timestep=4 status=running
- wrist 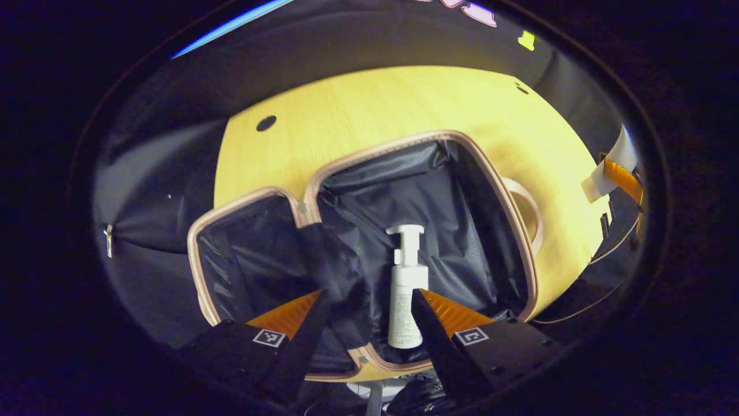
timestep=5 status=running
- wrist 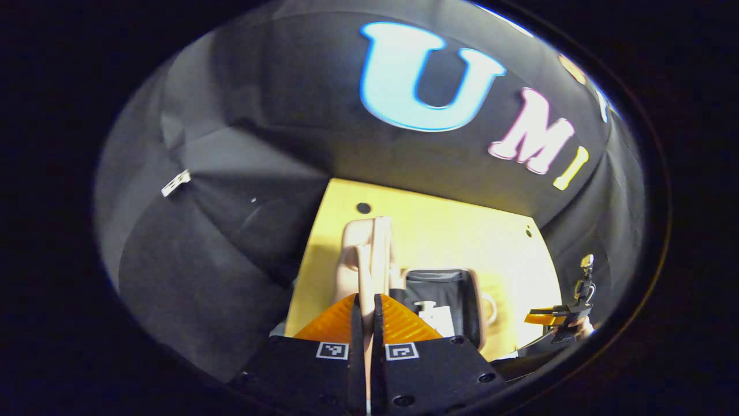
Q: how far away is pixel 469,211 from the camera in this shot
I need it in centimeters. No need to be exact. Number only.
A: 75
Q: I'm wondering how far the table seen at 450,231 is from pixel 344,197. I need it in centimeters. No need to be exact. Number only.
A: 41
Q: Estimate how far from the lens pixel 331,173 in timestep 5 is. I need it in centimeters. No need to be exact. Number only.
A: 61
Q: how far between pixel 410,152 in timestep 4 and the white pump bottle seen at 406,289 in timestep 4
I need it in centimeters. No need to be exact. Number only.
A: 19
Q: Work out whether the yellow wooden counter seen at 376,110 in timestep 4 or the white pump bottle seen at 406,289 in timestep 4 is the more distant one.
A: yellow wooden counter
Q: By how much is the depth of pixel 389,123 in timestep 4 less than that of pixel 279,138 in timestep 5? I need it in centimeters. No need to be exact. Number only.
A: 11
